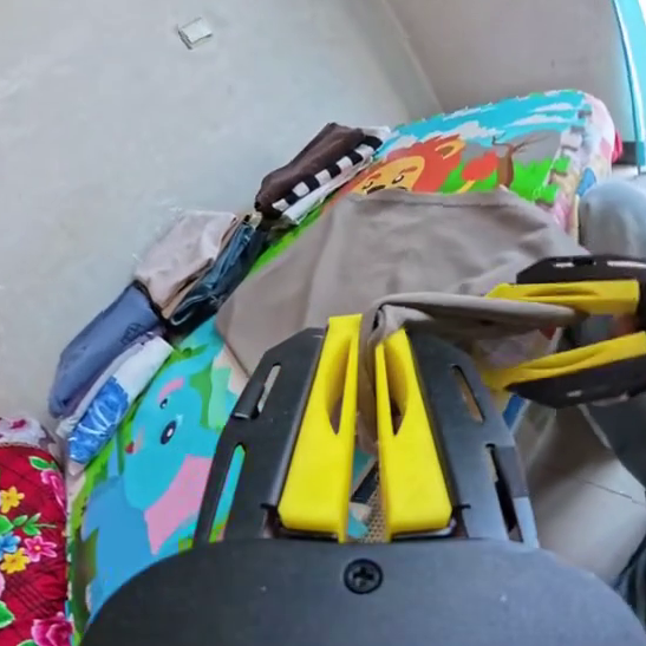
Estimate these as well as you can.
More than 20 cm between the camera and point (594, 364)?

Nope.

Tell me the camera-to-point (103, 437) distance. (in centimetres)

Around 71.8 cm.

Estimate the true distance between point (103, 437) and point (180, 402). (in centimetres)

Around 31.0 cm.

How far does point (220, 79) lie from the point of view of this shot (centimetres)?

Around 106.5 cm.

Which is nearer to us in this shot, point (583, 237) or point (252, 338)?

Point (583, 237).

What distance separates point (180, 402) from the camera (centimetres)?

Around 63.1 cm.

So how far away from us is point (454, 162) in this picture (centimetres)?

Around 58.7 cm.

